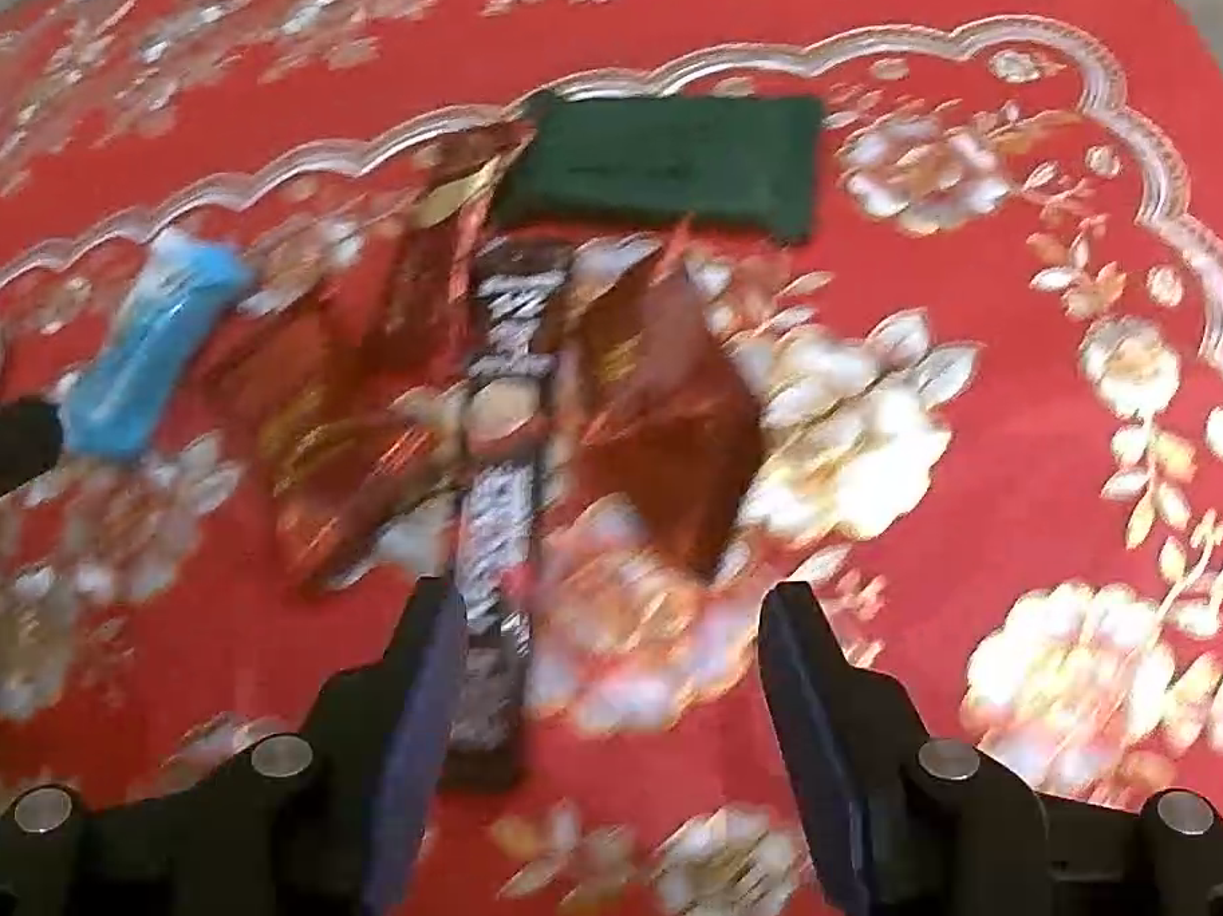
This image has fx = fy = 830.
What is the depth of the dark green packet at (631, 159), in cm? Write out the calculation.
Real size: about 8.6 cm
Edges: (522, 153), (815, 171)
Apparent size = sqrt((815 - 522)^2 + (171 - 153)^2) = 294 px
Distance from the camera = focal length * real size / apparent size = 830 * 8.6 / 294 = 24.3 cm
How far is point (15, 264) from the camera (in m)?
0.305
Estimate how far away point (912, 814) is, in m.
0.070
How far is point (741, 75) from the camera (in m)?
0.250
